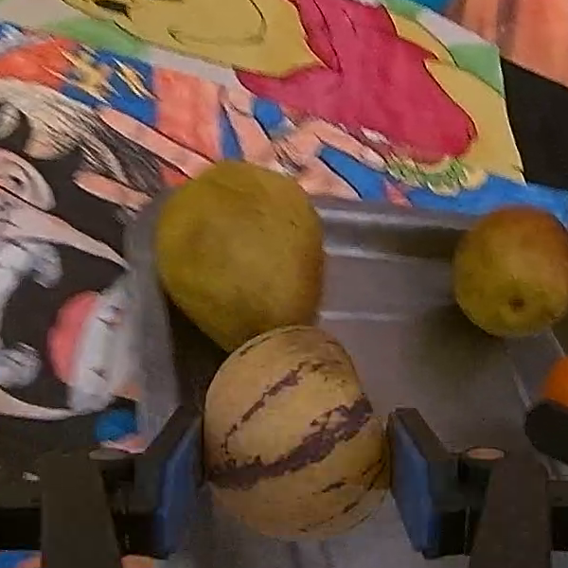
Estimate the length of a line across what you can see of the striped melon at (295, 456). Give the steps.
True span ~ 4.3 cm
Opposite edges: (286, 328), (302, 537)
Span in pixels = sqrt((302 - 286)**2 + (537 - 328)**2) = 210 px
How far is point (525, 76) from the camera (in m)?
0.835
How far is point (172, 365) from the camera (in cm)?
21.3
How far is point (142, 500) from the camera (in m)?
0.097
